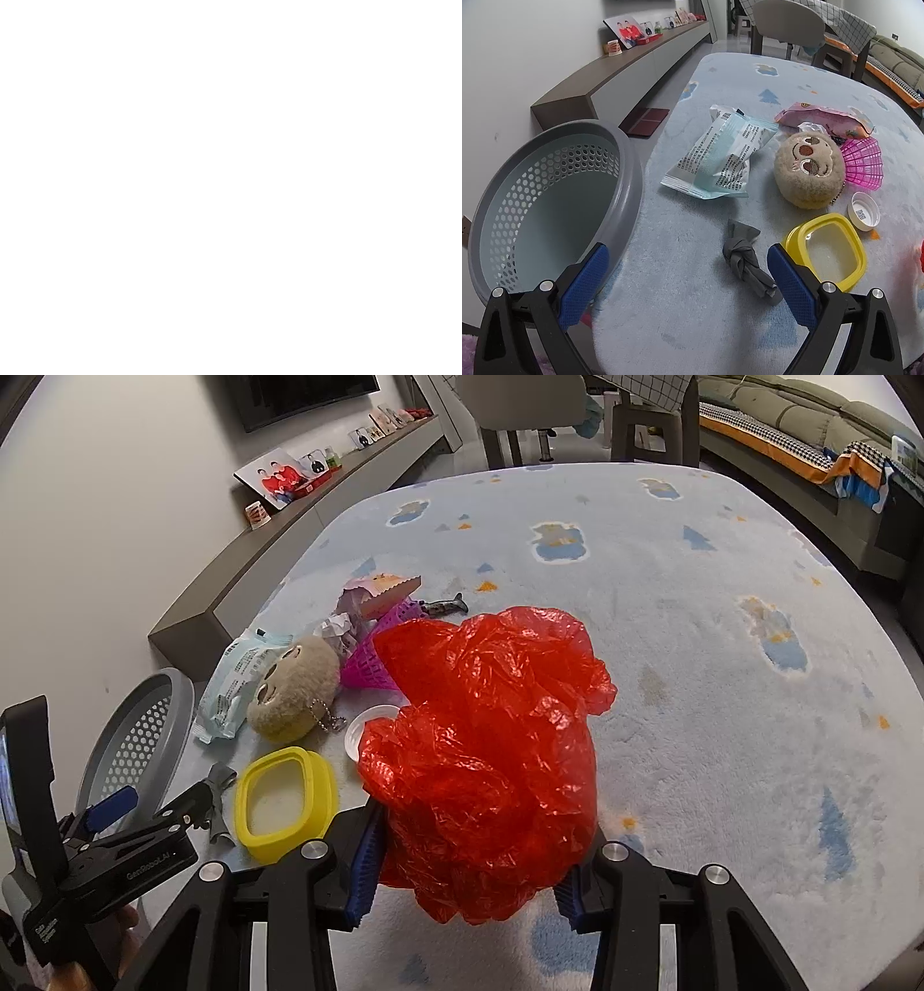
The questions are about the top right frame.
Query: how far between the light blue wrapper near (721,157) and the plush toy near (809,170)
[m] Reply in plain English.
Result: The real-world distance between the light blue wrapper near (721,157) and the plush toy near (809,170) is approximately 0.071 m.
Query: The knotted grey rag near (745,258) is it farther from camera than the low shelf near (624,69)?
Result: No.
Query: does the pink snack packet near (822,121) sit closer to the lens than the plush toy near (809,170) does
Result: No.
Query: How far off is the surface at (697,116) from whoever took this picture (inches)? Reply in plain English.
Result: In this image, the depth of the surface at (697,116) is roughly 9.7 in.
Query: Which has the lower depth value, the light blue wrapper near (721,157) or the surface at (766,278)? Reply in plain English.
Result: Of the light blue wrapper near (721,157) and the surface at (766,278), the camera is closer to the surface at (766,278).
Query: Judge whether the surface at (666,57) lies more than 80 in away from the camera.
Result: No.
